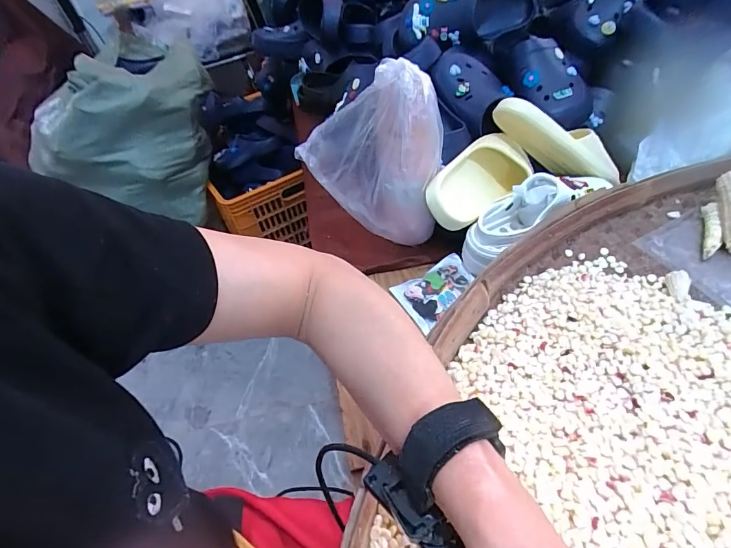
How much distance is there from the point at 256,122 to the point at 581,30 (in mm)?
1105

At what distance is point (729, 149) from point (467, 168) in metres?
0.357

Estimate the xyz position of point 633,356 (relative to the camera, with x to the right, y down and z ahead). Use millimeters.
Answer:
(275, 84, 399)

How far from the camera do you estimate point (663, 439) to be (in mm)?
347

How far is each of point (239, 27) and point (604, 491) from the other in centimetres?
218.9

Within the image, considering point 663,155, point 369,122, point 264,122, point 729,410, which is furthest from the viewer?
point 264,122

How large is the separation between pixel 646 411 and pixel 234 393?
106.7 cm

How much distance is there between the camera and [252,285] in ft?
0.754

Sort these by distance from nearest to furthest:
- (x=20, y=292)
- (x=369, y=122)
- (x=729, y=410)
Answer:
(x=20, y=292) < (x=729, y=410) < (x=369, y=122)

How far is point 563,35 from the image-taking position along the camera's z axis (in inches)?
32.17

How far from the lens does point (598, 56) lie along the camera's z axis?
77.0cm

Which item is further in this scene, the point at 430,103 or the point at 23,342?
the point at 430,103

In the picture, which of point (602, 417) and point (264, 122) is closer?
point (602, 417)

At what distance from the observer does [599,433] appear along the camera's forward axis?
1.178 ft

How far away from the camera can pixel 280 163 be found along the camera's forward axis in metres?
1.342

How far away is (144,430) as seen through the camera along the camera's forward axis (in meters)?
0.199

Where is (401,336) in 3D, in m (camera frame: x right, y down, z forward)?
(0.022, 0.037, 0.237)

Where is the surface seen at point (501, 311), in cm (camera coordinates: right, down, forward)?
(16.2, 4.4, 46.5)

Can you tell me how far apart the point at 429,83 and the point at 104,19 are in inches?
82.83

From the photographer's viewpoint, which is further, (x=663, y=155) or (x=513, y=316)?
(x=663, y=155)

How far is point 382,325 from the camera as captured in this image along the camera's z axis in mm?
240

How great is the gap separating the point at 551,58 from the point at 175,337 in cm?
74.4

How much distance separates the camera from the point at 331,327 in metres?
0.243
